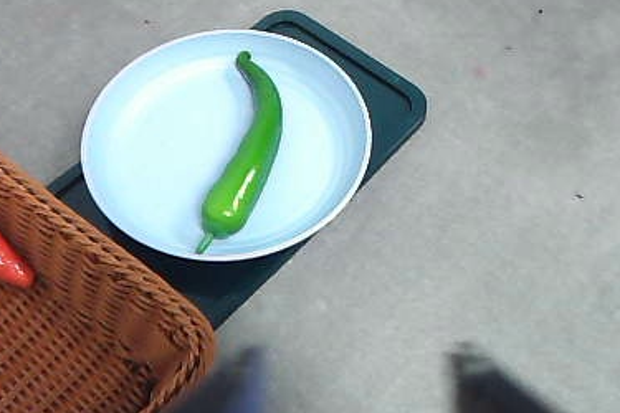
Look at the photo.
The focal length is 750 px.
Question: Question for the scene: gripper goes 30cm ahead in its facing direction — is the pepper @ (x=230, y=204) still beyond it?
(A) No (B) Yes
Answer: B

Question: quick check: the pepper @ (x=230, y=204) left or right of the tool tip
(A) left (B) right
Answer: A

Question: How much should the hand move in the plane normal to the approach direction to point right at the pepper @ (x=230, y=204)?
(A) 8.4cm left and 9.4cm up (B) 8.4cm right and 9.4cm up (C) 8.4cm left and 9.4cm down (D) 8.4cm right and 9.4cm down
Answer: C

